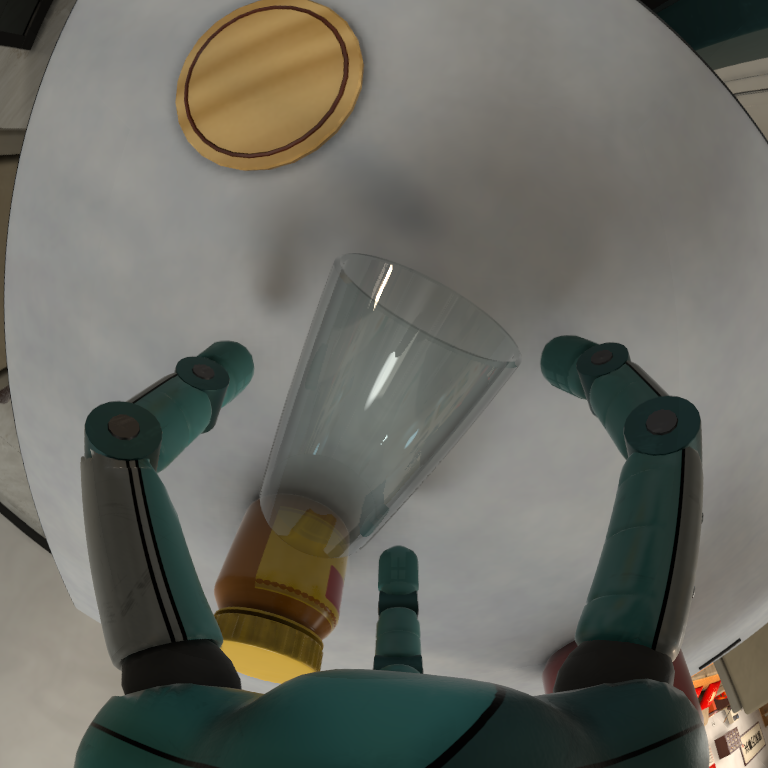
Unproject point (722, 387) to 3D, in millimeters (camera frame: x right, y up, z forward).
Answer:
(203, -2, 161)

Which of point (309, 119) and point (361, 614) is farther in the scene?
point (361, 614)

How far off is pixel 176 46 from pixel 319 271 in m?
0.131

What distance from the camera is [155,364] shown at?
17.3 centimetres

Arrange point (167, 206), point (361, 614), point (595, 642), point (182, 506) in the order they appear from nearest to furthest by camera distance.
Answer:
point (595, 642), point (167, 206), point (182, 506), point (361, 614)

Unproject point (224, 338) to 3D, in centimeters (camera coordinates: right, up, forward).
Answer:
(-7.5, 2.1, 16.5)

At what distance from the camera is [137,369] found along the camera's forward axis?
0.175 meters

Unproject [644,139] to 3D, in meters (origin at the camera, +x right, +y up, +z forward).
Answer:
(0.112, 0.105, 0.110)

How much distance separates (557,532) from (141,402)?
0.239 m

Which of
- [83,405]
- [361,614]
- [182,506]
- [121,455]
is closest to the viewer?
[121,455]

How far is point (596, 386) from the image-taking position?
91 mm

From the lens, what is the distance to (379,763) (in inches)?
0.61

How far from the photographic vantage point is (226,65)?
102mm

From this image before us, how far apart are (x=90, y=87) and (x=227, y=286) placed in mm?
139

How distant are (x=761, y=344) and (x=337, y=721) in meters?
0.270

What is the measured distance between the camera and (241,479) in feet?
0.674

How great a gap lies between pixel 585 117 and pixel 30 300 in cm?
31.2

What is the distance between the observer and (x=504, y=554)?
226mm

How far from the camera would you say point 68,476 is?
0.226m

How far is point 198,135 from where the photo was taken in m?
0.116

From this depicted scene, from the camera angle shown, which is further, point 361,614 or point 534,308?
point 361,614

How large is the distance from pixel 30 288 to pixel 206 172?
0.486 feet

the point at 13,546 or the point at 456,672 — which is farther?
the point at 13,546
